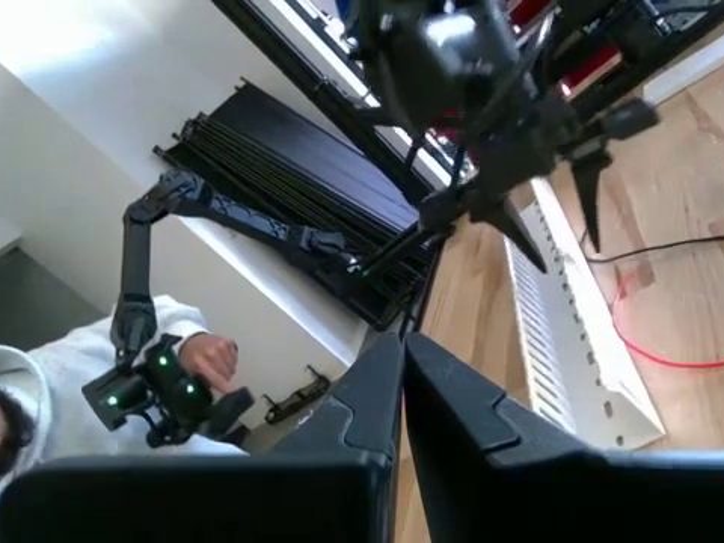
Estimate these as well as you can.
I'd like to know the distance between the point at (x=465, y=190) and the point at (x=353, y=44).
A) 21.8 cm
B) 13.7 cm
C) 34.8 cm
B
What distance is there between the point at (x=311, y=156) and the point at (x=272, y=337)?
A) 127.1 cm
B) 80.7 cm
B
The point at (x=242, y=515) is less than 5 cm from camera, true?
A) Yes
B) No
A
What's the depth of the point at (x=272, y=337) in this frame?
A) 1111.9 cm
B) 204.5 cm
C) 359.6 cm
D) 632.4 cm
B
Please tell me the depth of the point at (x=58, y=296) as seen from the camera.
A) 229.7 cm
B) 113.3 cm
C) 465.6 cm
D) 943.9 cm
A
